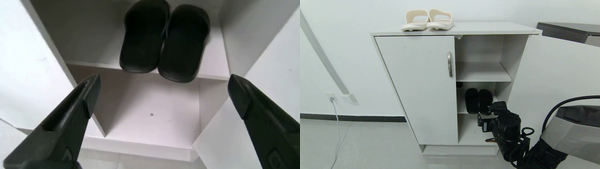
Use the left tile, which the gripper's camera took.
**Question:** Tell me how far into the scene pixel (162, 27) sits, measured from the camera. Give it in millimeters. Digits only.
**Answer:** 354

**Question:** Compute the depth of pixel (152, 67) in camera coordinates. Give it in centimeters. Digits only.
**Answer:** 31.7

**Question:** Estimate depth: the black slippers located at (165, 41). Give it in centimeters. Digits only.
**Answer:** 34.0

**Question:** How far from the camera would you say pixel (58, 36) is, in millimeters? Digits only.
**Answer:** 391

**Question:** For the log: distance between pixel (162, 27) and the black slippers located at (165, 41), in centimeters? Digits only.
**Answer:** 3.5

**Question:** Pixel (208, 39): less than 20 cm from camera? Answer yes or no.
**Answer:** No

